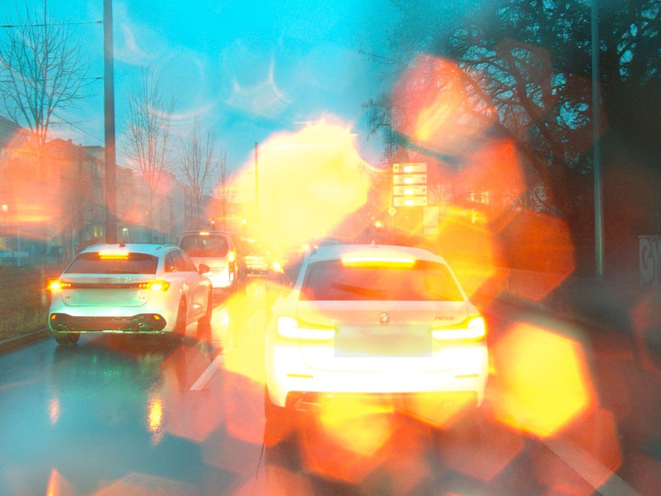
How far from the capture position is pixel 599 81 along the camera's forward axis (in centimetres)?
1538

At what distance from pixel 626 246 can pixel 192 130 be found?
25.0 metres

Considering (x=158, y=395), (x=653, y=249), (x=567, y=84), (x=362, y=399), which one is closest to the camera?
(x=362, y=399)

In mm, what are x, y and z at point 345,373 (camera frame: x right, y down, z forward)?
(110, 870, 5124)

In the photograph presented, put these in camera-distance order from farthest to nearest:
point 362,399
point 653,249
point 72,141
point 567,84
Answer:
point 567,84 > point 72,141 > point 653,249 > point 362,399

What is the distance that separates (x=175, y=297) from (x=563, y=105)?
1011 cm

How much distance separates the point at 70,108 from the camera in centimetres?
1486

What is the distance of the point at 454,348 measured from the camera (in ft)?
17.0

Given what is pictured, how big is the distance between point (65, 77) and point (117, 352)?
8711 millimetres

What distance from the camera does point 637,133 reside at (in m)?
14.7

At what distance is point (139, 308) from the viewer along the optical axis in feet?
31.4

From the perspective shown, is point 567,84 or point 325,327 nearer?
point 325,327

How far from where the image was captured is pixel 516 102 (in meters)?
22.9

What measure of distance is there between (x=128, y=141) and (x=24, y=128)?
33.6 feet

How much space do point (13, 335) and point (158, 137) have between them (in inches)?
587

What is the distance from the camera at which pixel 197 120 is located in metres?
35.1

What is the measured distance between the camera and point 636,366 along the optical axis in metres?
8.42

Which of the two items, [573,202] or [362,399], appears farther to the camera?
[573,202]

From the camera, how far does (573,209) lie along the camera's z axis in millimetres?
16359

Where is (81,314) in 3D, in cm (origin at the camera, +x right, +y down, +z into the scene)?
(-336, 85, 949)

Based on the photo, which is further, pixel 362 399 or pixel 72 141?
pixel 72 141

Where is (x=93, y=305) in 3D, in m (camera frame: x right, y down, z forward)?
(-3.22, 0.75, 9.54)

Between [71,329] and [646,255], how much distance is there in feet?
31.2
